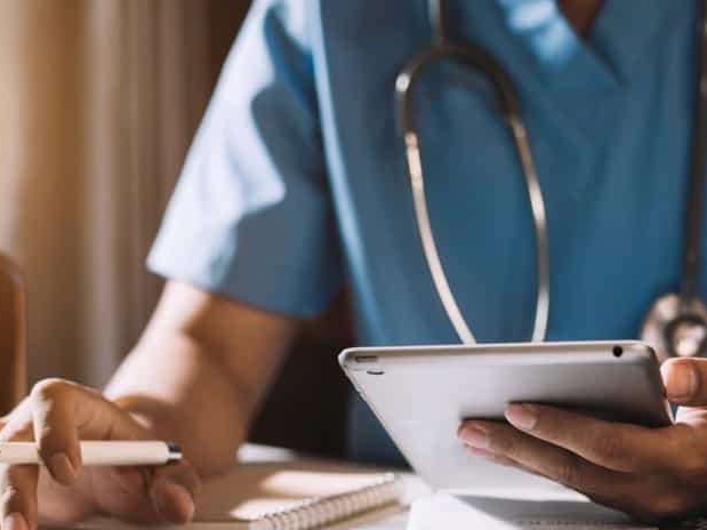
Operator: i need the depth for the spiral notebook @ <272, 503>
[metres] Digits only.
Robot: 0.890
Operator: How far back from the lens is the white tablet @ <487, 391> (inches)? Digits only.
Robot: 29.0
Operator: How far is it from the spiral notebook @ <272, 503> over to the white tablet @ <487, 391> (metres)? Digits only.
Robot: 0.194
